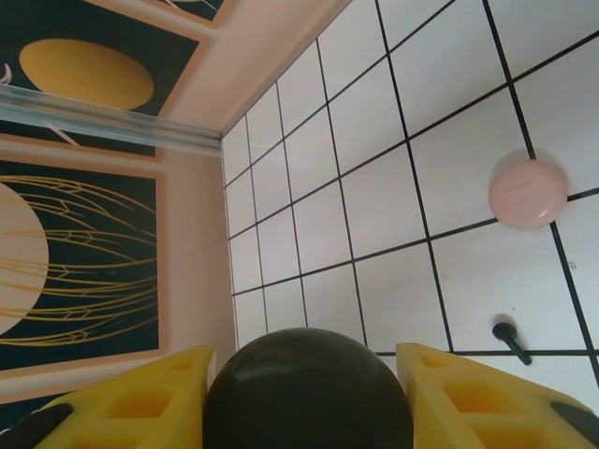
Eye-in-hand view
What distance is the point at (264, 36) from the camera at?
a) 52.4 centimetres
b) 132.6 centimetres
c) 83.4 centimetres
a

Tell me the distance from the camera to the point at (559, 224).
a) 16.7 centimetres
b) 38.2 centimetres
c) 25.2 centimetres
c

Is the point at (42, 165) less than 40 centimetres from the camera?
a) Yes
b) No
b

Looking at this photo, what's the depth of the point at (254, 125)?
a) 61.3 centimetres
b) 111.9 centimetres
a

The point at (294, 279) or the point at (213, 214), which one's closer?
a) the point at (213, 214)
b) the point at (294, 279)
b

